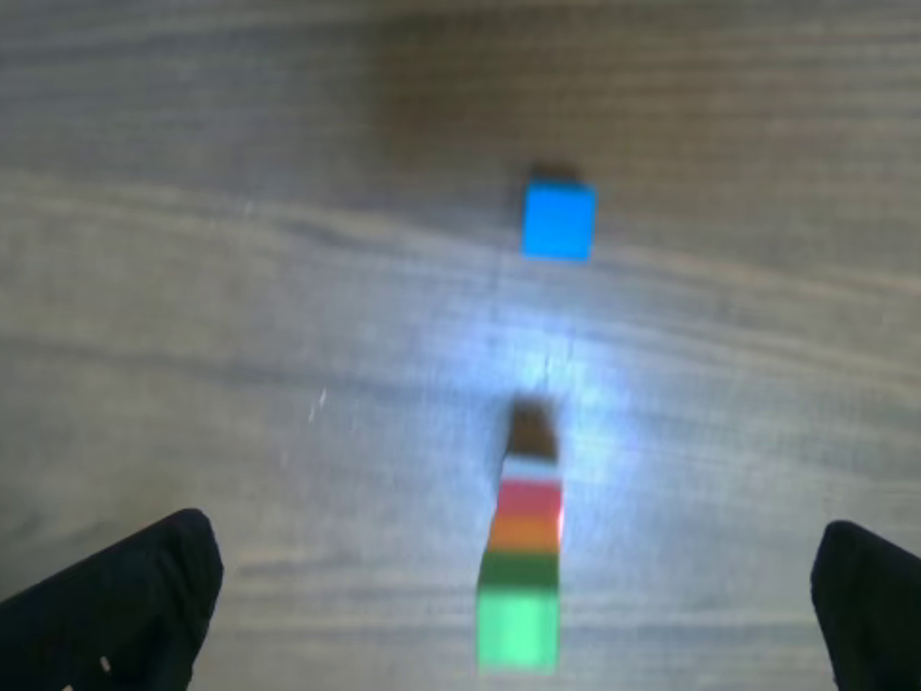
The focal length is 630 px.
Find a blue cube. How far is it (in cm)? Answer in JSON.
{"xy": [555, 219], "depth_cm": 24.3}
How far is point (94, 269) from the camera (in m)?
0.284
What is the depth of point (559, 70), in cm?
25.5
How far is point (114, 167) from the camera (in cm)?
27.3
